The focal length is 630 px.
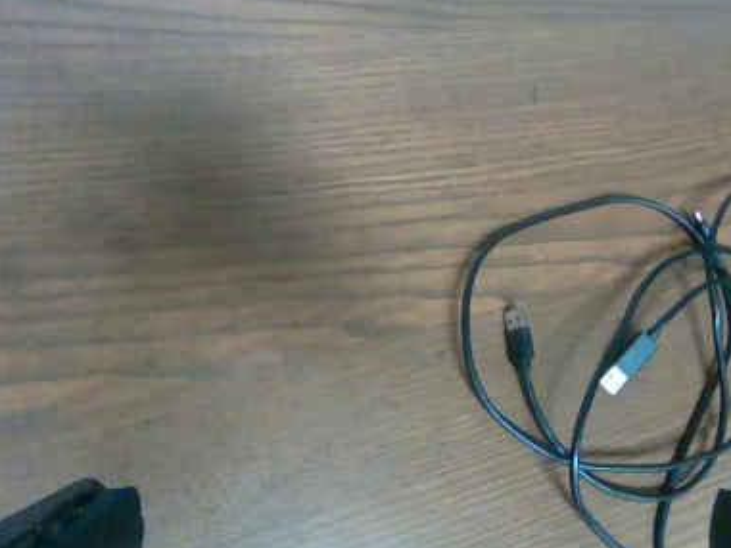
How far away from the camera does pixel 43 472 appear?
10.95 inches

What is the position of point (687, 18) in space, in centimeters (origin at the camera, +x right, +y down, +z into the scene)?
(25.6, -20.4, 47.6)

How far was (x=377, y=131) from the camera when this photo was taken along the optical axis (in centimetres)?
37.5

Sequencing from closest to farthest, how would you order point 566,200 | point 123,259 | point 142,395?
point 142,395
point 123,259
point 566,200

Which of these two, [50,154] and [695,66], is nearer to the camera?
[50,154]

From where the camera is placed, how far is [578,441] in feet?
1.046

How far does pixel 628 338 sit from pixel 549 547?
0.438 ft

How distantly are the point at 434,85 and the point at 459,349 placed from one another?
17.1cm

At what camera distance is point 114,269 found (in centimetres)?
31.5

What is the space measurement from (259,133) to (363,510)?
0.686 feet

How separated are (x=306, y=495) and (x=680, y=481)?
21.4 cm

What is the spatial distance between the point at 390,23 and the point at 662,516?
0.340m

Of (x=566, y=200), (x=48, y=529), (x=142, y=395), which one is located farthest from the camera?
(x=566, y=200)

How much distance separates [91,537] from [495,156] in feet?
1.118

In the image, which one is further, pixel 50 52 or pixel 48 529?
pixel 50 52

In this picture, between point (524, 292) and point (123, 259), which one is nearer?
point (123, 259)

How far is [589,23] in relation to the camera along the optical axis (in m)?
0.448

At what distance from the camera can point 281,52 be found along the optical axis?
0.378m

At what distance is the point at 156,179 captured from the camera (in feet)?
1.098

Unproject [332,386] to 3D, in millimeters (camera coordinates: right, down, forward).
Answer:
(-16, 57, 317)

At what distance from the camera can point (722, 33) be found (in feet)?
1.576

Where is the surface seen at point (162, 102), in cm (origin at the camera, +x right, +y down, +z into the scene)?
(-10.8, -9.2, 35.1)

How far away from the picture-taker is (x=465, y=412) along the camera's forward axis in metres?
0.327
